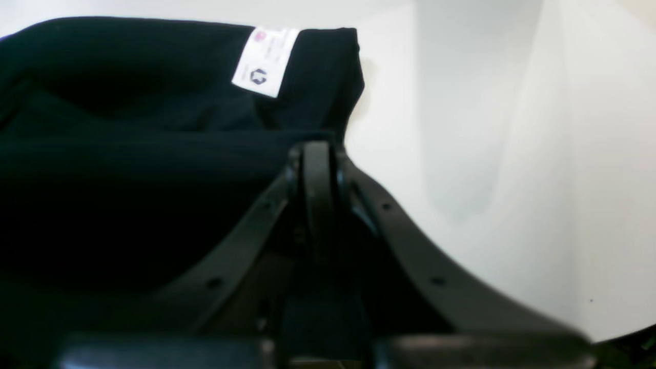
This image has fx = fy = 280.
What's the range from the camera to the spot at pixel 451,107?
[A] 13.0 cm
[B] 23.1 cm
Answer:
[B]
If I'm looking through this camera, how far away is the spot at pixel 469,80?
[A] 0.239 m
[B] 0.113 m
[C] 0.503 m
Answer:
[A]
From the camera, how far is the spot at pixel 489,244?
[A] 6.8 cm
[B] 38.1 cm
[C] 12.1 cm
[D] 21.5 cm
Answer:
[D]
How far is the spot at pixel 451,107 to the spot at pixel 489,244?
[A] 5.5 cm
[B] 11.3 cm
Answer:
[B]
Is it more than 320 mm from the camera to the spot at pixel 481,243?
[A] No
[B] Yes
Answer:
[A]
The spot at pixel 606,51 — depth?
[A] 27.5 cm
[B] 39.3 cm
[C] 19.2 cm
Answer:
[A]
